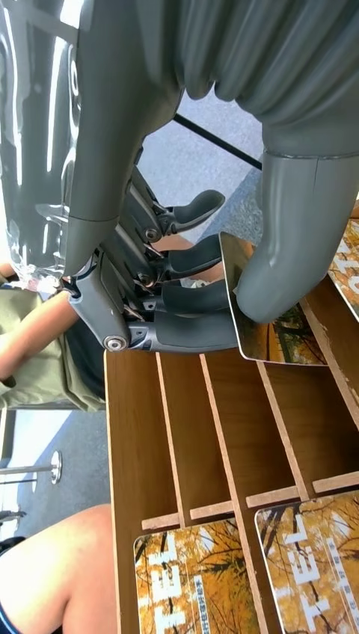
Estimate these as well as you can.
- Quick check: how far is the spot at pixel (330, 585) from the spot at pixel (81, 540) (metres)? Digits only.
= 0.342
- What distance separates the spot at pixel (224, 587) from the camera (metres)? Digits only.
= 0.112
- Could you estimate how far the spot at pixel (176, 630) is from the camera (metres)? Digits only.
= 0.103
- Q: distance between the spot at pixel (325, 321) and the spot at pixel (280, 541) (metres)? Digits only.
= 0.074
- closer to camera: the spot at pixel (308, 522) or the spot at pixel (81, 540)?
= spot at pixel (308, 522)
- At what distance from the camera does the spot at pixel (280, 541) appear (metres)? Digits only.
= 0.091
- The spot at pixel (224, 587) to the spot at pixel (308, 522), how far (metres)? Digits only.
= 0.044
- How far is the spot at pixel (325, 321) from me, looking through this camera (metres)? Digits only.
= 0.120
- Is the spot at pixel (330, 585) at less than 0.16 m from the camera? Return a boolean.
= True
